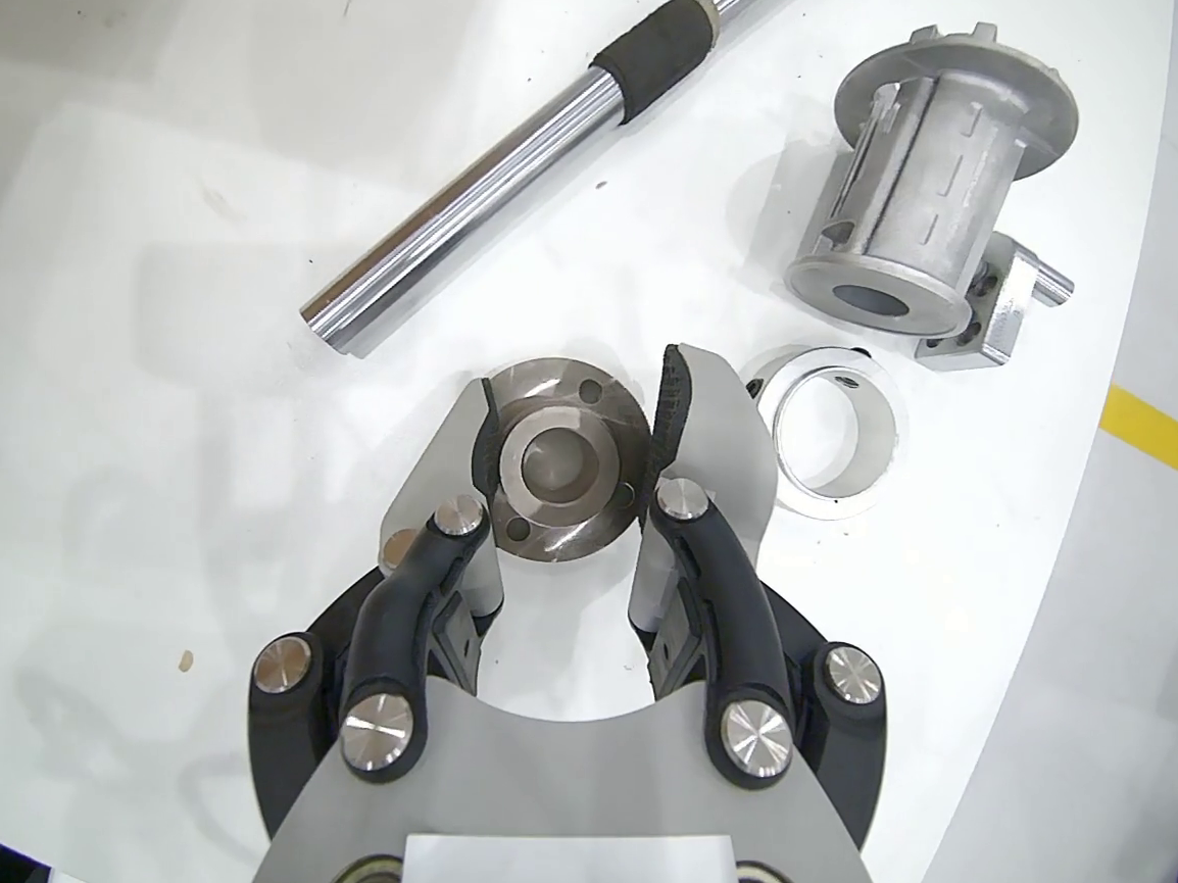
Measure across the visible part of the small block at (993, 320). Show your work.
Real size ≈ 3.9 cm
Opposite edges: (960, 370), (1037, 256)
Size in pixels = √((1037 - 960)² + (370 - 256)²) = 138 px
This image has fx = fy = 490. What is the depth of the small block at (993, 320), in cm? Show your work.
Distance = focal length × real size / size in pixels = 490 × 3.9 / 138 = 13.8 cm
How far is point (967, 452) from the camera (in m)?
0.157
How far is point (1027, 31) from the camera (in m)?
0.160
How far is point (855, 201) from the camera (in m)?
0.119
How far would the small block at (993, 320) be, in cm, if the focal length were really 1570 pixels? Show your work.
Distance = focal length × real size / size in pixels = 1570 × 3.9 / 138 = 44.4 cm
